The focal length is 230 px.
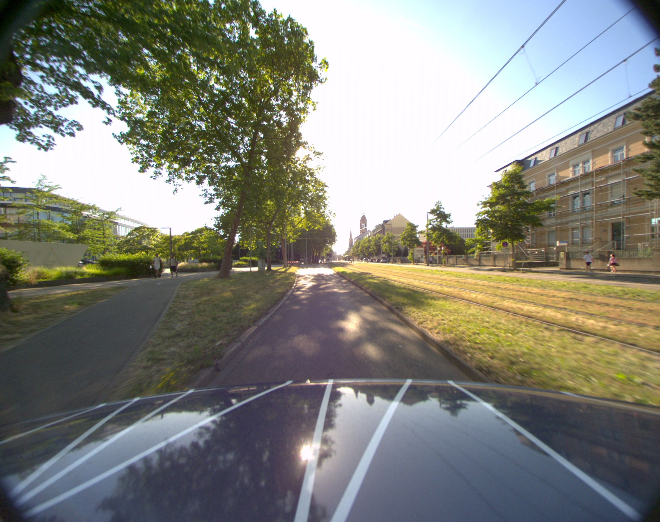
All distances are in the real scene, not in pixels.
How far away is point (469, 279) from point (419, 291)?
679cm

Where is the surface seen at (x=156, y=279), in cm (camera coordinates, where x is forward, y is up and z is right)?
(1637, -115, -1235)

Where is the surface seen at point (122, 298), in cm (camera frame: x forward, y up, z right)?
(897, -135, -810)

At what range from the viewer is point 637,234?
24.6 metres

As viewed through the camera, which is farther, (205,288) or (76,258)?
(76,258)

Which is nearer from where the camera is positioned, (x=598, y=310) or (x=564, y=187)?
(x=598, y=310)

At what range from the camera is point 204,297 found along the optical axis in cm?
928

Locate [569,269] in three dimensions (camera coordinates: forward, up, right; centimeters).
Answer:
(2288, -54, 2355)

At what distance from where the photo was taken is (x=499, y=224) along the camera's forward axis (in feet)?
79.4

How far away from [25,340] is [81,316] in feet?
6.64

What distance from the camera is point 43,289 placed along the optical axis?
1117 centimetres

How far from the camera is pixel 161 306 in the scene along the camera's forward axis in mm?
7545

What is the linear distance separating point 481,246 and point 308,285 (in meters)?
40.3

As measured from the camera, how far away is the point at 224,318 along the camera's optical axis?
20.5 feet

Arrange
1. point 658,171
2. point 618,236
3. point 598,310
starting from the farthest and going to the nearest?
point 618,236, point 658,171, point 598,310

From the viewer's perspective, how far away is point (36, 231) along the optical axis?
28867mm

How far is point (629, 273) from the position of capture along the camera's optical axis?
717 inches

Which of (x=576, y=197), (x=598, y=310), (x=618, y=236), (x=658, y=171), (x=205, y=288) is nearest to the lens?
(x=598, y=310)

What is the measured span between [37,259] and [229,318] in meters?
17.5

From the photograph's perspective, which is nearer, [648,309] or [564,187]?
[648,309]

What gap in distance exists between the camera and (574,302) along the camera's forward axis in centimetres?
704

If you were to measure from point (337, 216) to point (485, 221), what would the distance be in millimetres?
23302

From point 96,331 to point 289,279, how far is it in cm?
1339
